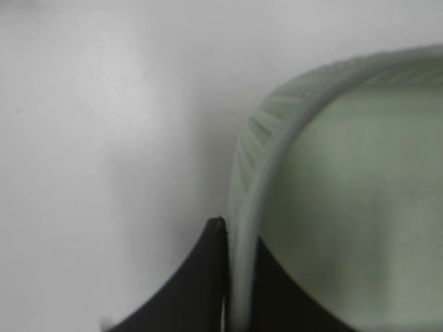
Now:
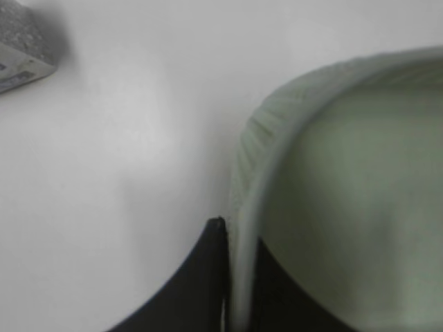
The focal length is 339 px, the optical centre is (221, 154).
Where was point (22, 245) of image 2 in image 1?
out of view
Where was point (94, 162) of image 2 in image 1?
[48, 88]
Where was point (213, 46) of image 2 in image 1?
out of view
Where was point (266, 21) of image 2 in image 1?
out of view
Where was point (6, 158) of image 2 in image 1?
out of view
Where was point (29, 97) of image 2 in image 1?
out of view
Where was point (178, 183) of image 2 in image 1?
[139, 115]
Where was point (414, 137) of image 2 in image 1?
[375, 72]
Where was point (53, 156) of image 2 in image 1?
[3, 80]
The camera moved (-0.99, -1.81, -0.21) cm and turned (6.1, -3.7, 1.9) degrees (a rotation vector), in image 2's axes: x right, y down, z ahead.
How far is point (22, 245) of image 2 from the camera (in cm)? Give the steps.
Same point in image 1: out of view, so can't triangulate
Depth by eye: about 20.6 cm
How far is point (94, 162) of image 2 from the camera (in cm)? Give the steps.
Same point in image 1: (48, 88)
Lens distortion: small
Corrected for the turn = (48, 88) rotated by (-6.1, 3.7, -1.9) degrees = (75, 131)
Parallax in y = 131 - 162 = -31 px
Pixels from centre = 131 - 154 = -23 px
Depth = (focal length * move down - pixels from centre * move ahead) / parallax = (339 * (-1.81) - (-23) * (-0.21)) / (-31) = (-613.59 - 4.83) / (-31) = -618.42 / (-31) = 19.9 cm
